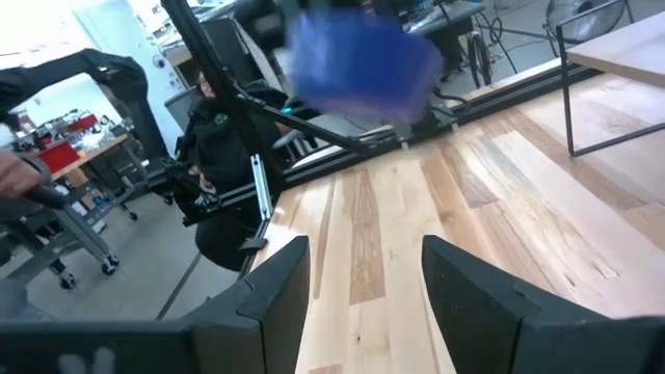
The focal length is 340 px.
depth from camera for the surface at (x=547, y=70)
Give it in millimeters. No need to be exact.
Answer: 707 mm.
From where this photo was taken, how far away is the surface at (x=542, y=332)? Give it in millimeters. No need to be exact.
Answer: 54 mm.
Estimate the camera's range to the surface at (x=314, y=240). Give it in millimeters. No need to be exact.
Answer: 554 mm.
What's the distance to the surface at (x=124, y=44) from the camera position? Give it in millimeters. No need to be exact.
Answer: 3488 mm.
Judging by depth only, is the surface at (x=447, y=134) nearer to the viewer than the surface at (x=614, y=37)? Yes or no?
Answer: No.
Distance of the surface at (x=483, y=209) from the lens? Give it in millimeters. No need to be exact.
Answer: 446 mm.
